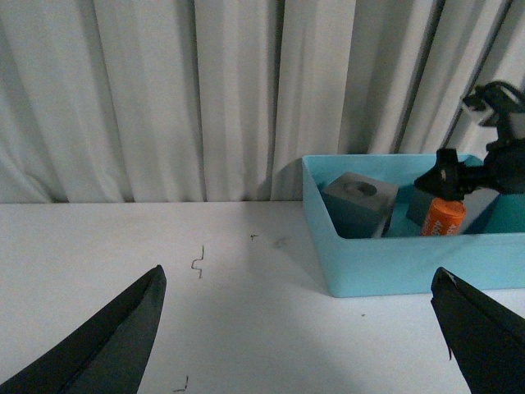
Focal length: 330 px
Input: Tell me how much farther the gripper must advance to line up with the box at (498, 263). Use a full sentence.
Output: The approach-axis offset between the TCP and the box at (498, 263) is 23.9 centimetres.
Input: Side offset from my fingertips to the orange cylinder? Use a full sentence.
Output: The left/right gap between the gripper fingers and the orange cylinder measures 23.2 centimetres right.
Input: Estimate the left/right move needed to align the gripper with the box at (498, 263). Use a full sentence.
Output: For the fingers to line up with the box at (498, 263), the hand should shift 29.0 centimetres right.
